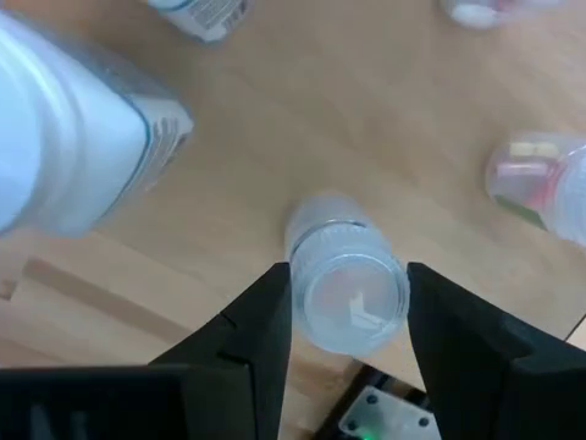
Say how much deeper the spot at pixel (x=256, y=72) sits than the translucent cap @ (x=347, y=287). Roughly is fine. ~44 millimeters
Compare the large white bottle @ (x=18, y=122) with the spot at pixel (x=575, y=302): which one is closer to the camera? the large white bottle @ (x=18, y=122)
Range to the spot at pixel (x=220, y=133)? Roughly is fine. ~149 millimeters
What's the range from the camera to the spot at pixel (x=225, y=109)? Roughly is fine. ~147 millimeters
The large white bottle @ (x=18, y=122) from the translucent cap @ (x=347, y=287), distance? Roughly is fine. ~74 millimeters
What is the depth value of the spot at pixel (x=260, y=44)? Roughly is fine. ~141 millimeters
